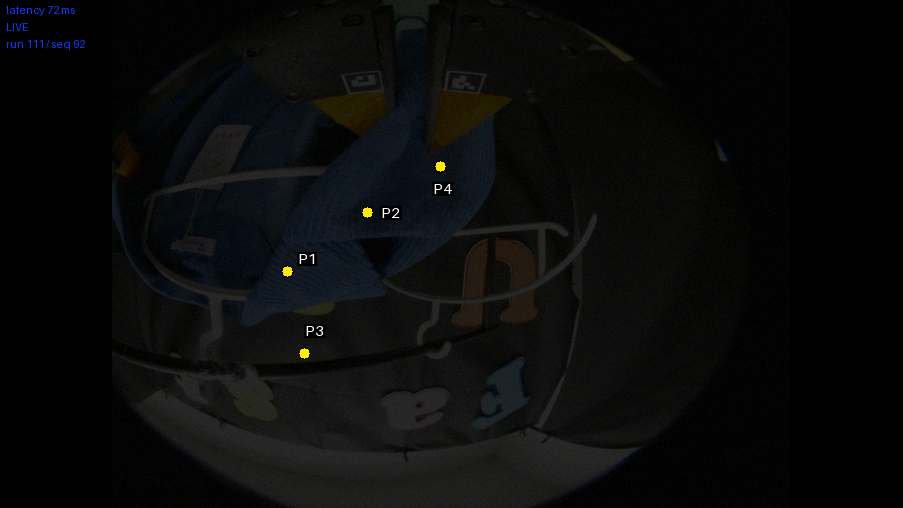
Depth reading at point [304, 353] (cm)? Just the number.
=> 43.3
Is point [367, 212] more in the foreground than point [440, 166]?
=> Yep.
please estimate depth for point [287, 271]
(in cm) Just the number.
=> 8.8
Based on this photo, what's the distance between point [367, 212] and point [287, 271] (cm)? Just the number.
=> 5.2
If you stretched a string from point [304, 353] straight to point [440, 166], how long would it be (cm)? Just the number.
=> 58.8
